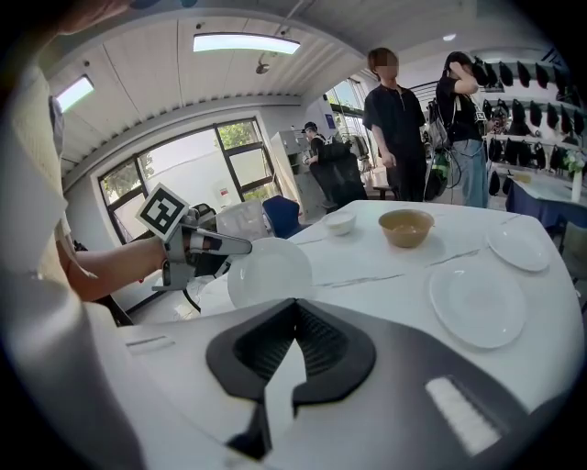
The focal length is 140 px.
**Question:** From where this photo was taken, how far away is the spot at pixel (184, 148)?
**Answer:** 202 cm

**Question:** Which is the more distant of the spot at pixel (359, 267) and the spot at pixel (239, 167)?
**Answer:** the spot at pixel (239, 167)

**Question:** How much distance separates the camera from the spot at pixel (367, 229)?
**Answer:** 36 cm

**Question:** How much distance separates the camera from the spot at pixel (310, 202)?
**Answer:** 287 cm

